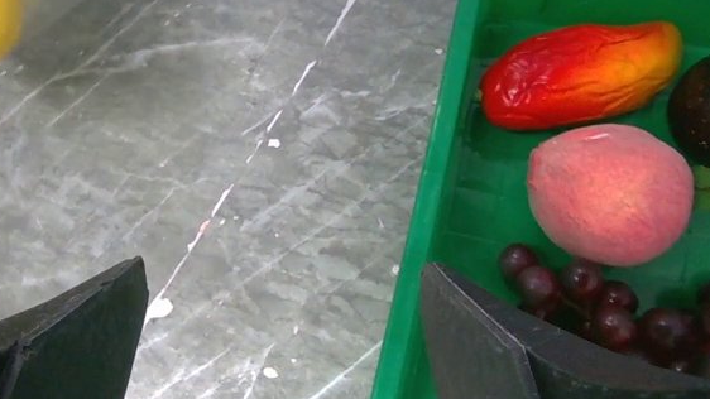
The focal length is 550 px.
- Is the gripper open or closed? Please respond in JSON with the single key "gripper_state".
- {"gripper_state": "open"}
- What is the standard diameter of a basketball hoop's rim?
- The standard inside diameter of a basketball hoop's rim is 18 inches, or about 46 centimetres.
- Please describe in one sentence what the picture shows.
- The picture shows two dark gripper fingers above a grey marbled surface, beside a green tray holding a red and orange fruit, a pink peach-like fruit, dark grapes and a partly visible dark object.
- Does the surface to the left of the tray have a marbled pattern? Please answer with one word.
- Yes
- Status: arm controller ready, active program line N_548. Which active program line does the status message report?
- The active program line reported is N_548.
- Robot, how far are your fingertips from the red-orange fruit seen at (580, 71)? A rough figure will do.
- about 9 inches
